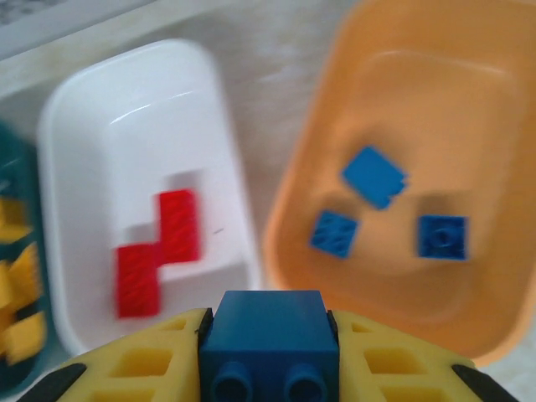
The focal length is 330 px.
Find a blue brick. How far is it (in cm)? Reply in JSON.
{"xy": [270, 347], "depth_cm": 6.7}
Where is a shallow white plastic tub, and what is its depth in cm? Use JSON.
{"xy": [136, 127], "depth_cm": 33.1}
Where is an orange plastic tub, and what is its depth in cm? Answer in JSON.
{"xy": [429, 83], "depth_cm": 27.8}
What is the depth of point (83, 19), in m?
0.36
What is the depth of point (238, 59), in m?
0.33
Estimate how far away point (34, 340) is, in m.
0.29
